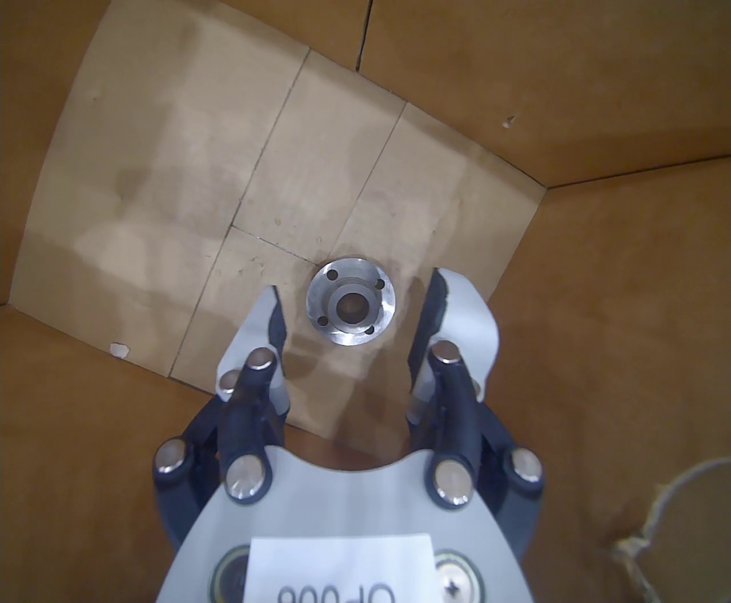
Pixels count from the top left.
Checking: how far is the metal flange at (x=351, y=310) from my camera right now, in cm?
17 cm
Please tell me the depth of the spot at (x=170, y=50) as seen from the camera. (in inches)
6 in
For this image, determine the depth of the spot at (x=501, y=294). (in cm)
18 cm
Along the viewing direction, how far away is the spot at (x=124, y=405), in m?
0.15 m
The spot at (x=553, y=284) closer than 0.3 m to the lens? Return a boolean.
true
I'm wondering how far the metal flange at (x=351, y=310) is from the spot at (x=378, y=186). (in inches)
3 in
